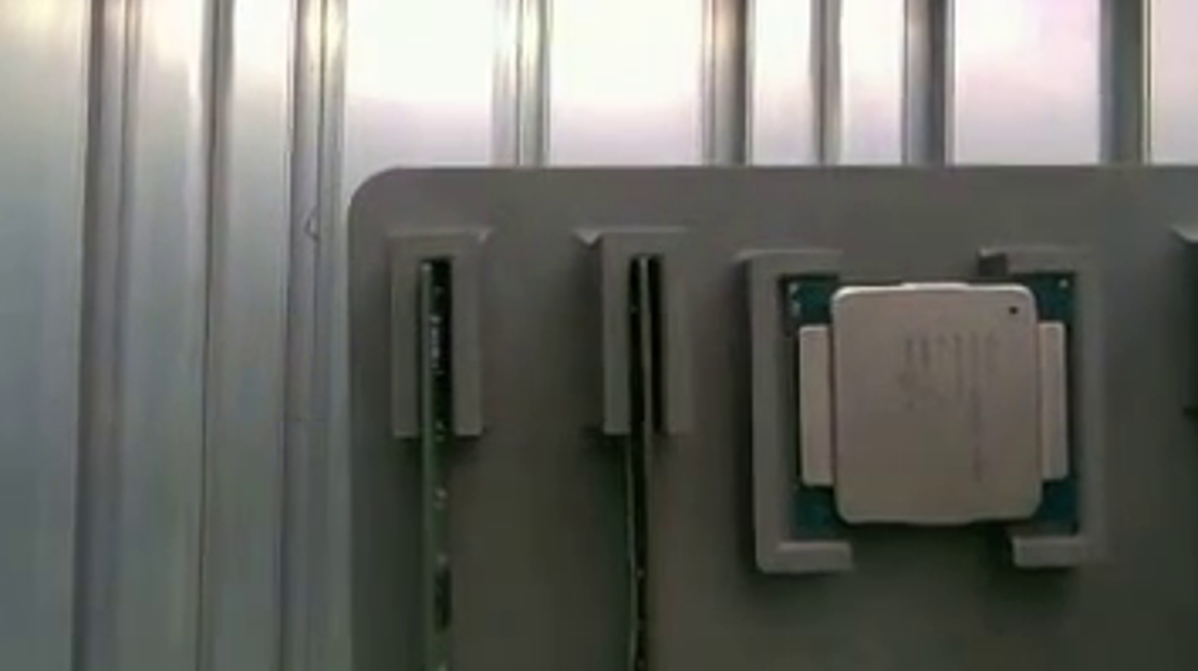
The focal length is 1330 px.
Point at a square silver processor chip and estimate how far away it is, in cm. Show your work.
Pixel: (933, 362)
Opposite edges: (936, 284), (936, 524)
Span in the image = 524 - 284 = 240 px
Physical span ≈ 4.3 cm
Depth = focal length · physical span / span in the image = 1330 · 4.3 / 240 = 23.8 cm
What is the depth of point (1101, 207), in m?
0.255
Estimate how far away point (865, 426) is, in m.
0.238
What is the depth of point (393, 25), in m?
0.258
